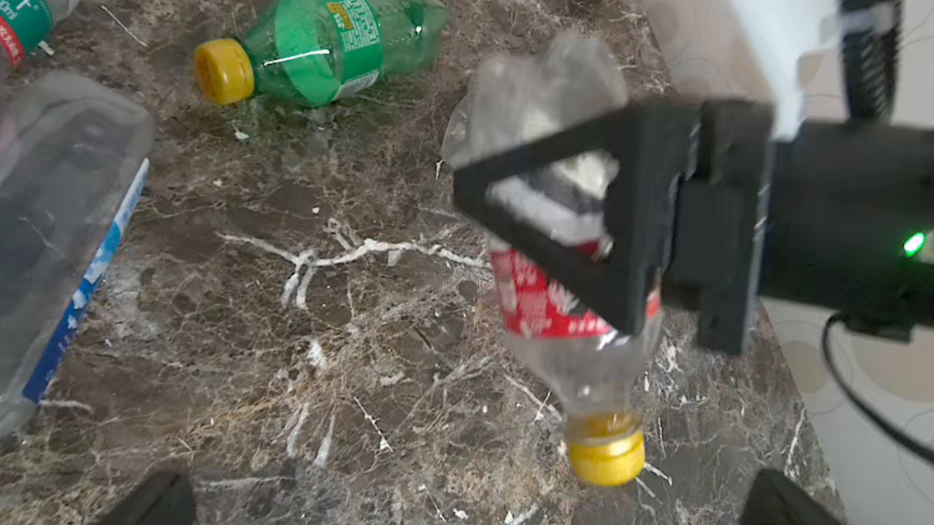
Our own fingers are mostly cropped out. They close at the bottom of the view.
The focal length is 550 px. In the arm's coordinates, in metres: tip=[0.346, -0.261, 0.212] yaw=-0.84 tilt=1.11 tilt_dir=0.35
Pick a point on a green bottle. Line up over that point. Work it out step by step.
Green bottle: pixel (340, 43)
Where the gripper would land: (169, 521)
Error right in the image ≈ 0.022 m
Error up in the image ≈ 0.214 m
Image right, in the arm's axes = (cos(yaw), sin(yaw)) = (cos(-0.84), sin(-0.84)) = (0.667, -0.745)
Image up, in the arm's axes = (-sin(yaw), cos(yaw)) = (0.745, 0.667)
Move = error right · image right + error up · image up = 0.022 · (0.667, -0.745) + 0.214 · (0.745, 0.667) = (0.174, 0.126) m
Goal = tip + move = (0.346, -0.261) + (0.174, 0.126) = (0.520, -0.135) m
Distance to move = √(0.174² + 0.126²) = 0.215 m
Lined up before moving (within 0.02 m)? 0.215 ≥ 0.02, so no
